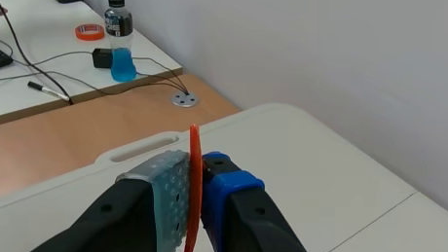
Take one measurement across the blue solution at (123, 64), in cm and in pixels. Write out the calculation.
True size: about 9.1 cm
Endpoints: (123, 48), (123, 81)
Size in the image = 81 - 48 = 33 px
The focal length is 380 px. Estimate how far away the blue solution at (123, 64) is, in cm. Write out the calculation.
Distance = focal length * true size / size in the image = 380 * 9.1 / 33 = 104.8 cm
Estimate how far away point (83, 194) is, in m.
0.465
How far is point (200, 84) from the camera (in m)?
1.111
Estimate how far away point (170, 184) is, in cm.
11.1
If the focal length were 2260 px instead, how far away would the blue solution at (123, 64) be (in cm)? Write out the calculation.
Distance = focal length * true size / size in the image = 2260 * 9.1 / 33 = 623.2 cm
